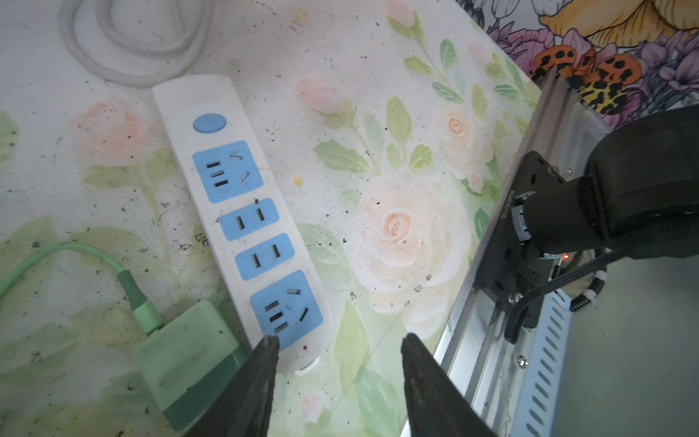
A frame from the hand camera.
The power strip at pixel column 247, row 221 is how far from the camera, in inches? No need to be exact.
It's 6 inches away.
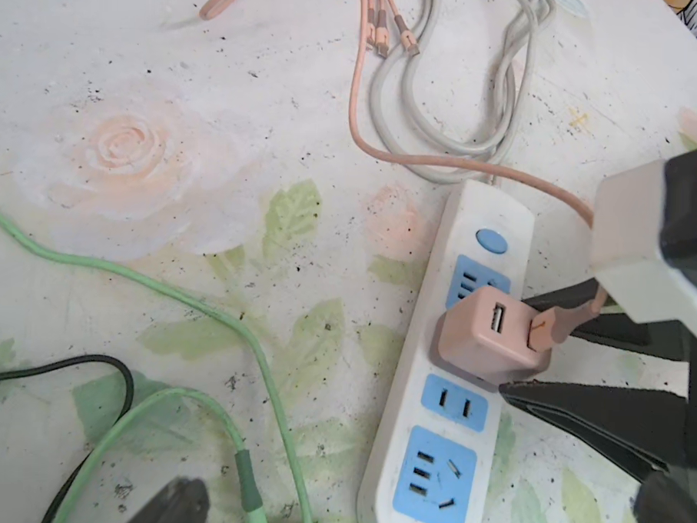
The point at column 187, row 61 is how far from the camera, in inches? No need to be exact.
It's 13 inches away.
